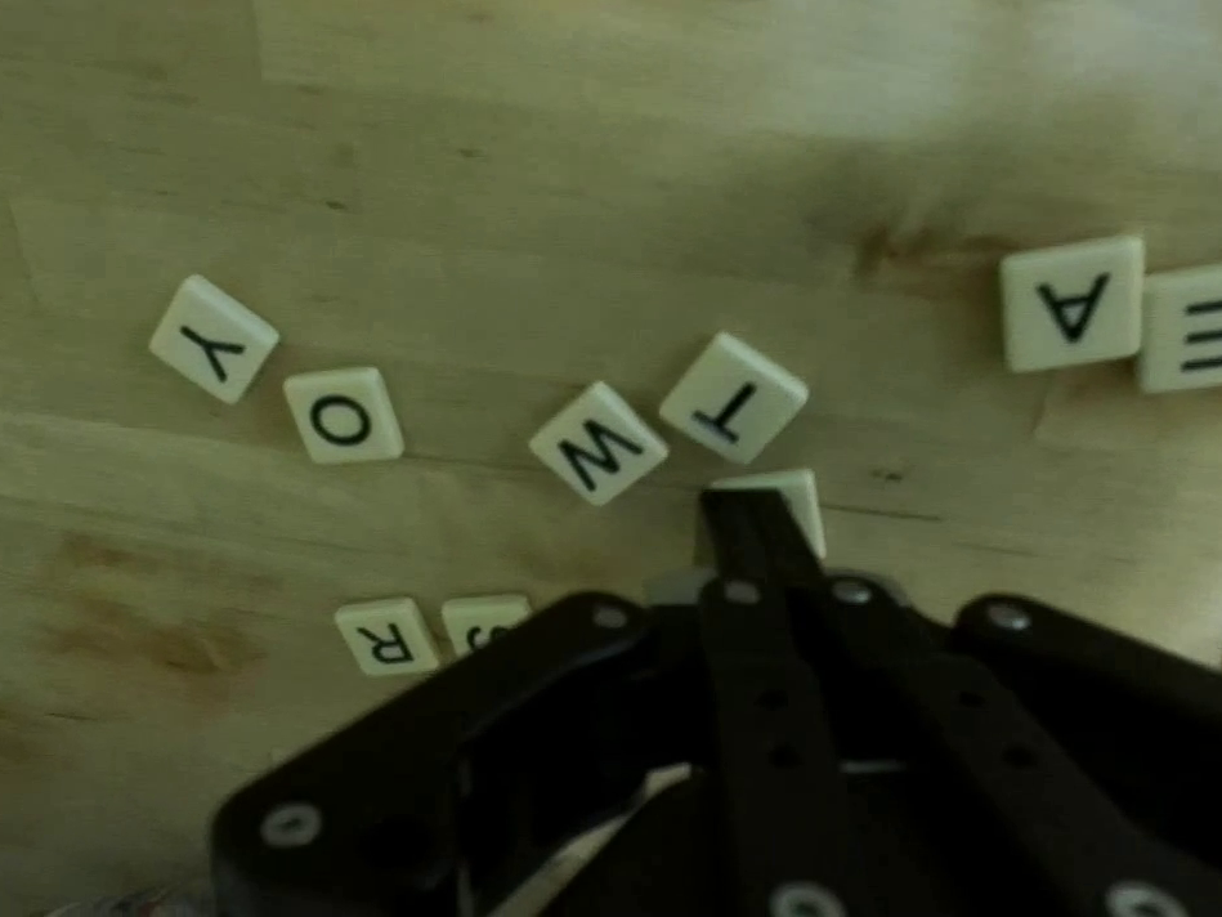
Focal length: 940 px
the tile at (733, 403) - width ... 19 mm
